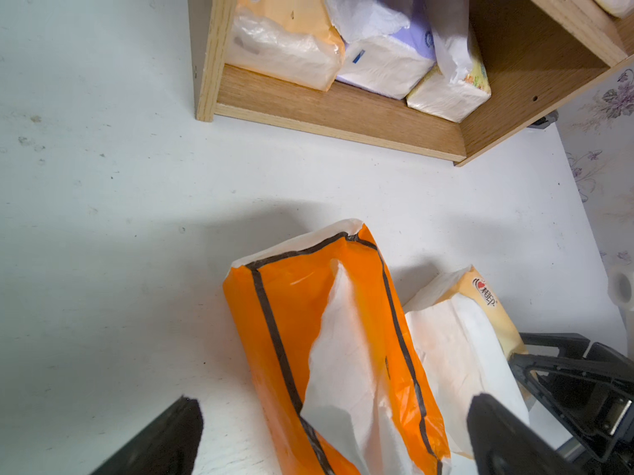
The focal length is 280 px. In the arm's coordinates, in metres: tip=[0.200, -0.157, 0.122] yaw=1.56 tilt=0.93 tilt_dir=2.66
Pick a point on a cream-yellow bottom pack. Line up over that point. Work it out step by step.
Cream-yellow bottom pack: pixel (287, 48)
Going straight down, the gripper lands at: (292, 394)
Error right in the image ~ -0.006 m
Error up in the image ~ 0.217 m
Image right, in the arm's axes = (cos(yaw), sin(yaw)) = (cos(1.56), sin(1.56)) = (0.011, 1.000)
Image up, in the arm's axes = (-sin(yaw), cos(yaw)) = (-1.000, 0.011)
Move = error right * image right + error up * image up = -0.006 * (0.011, 1.000) + 0.217 * (-1.000, 0.011) = (-0.217, -0.004) m
Target = tip + move = (0.200, -0.157) + (-0.217, -0.004) = (-0.017, -0.161) m
Distance to move = sqrt((-0.217)**2 + (-0.004)**2) = 0.217 m
Already lined up (within 0.02 m)? 0.217 >= 0.02, so no
